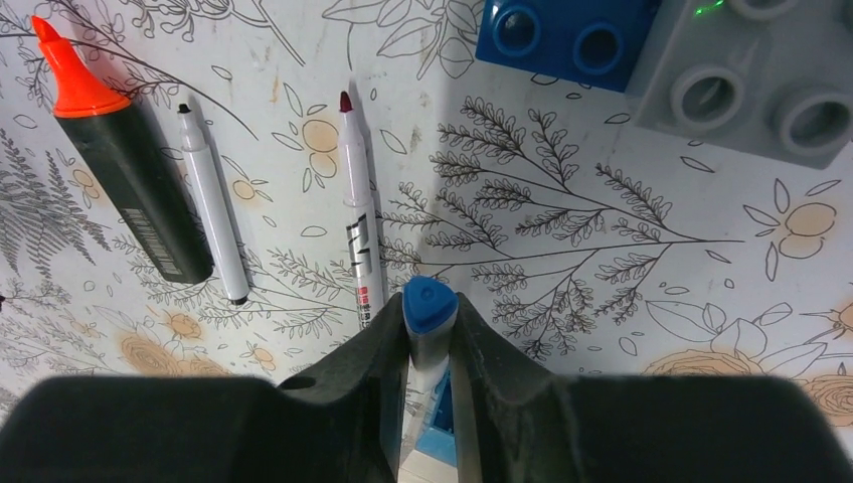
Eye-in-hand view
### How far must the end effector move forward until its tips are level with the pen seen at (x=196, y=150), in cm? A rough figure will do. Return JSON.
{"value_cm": 4}

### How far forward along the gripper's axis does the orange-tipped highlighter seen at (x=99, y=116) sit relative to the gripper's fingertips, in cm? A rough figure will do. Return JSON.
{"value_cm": 4}

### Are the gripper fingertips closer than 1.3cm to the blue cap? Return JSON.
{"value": false}

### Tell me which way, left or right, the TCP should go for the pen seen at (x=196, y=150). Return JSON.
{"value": "left"}

